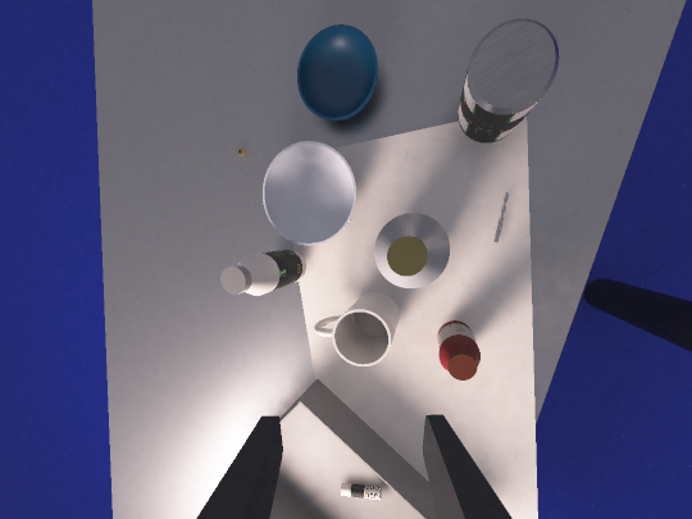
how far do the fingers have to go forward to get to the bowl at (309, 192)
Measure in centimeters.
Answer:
40.5 centimeters along the approach axis.
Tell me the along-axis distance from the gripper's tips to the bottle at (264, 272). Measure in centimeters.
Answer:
Close to 28.1 centimeters.
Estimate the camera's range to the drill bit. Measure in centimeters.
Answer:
40.8 centimeters from the camera.
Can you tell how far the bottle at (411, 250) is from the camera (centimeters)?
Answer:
Its depth is about 24.6 centimeters.
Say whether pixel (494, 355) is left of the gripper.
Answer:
no
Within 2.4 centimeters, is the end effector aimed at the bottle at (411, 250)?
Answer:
no
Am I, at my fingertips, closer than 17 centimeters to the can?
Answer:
no
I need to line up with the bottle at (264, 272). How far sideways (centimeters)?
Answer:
Just about 9.8 centimeters to the left.
